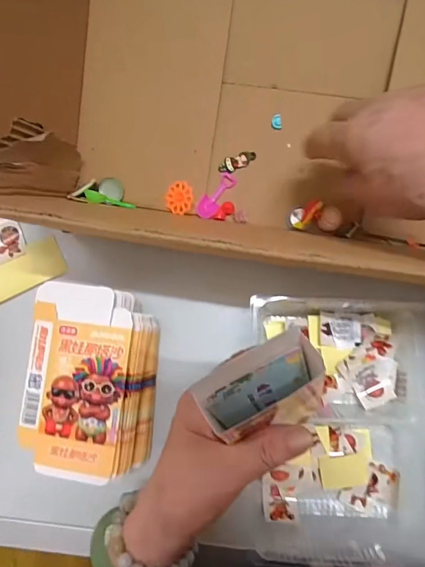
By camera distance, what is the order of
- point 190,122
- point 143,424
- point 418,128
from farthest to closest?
1. point 190,122
2. point 143,424
3. point 418,128

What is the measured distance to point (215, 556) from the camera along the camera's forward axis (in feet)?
1.078

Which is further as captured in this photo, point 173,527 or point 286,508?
point 286,508

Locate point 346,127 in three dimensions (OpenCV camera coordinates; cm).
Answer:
(8.1, -9.4, 23.5)

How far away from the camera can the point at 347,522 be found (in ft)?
1.112

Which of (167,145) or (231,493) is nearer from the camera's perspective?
(231,493)

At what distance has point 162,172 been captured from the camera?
0.377 m

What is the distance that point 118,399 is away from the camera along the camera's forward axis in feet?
0.986

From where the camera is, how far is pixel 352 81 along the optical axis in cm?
35.5

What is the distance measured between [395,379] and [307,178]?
200 mm

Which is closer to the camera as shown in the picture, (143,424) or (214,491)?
(214,491)

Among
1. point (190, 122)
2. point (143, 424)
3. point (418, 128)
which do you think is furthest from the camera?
point (190, 122)

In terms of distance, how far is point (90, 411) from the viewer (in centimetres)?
30.2

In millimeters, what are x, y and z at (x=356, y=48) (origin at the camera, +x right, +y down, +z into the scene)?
(128, -210, 348)

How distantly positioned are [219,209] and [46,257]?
0.177 m

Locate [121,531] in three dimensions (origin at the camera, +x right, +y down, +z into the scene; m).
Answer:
(-0.059, 0.162, 0.253)

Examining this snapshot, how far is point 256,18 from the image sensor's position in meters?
0.353

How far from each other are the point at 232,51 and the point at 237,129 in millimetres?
68

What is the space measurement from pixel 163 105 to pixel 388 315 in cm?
28.9

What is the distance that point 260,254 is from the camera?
0.781ft

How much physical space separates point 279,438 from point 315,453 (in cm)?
14.0

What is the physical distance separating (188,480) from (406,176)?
0.698 ft

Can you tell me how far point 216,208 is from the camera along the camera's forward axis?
373mm
